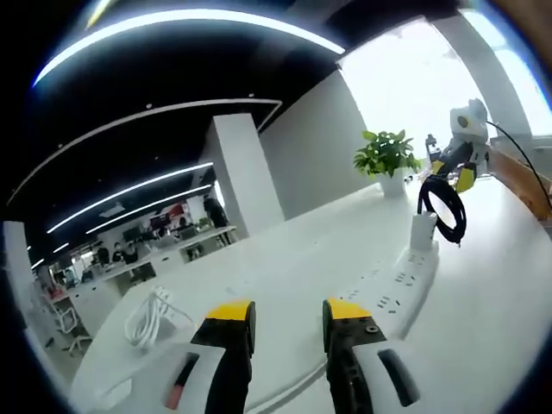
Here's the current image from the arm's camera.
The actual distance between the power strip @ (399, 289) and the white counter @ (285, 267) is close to 11.0 inches.
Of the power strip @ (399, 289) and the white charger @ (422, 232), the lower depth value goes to the power strip.
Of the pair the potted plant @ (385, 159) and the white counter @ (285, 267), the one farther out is the potted plant.
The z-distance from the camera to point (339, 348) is 2.6 inches.
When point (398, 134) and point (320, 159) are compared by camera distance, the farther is point (320, 159).
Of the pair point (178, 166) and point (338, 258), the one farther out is point (178, 166).
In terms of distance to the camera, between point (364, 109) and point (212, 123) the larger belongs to point (212, 123).
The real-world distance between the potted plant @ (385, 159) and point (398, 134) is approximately 6.8 inches.
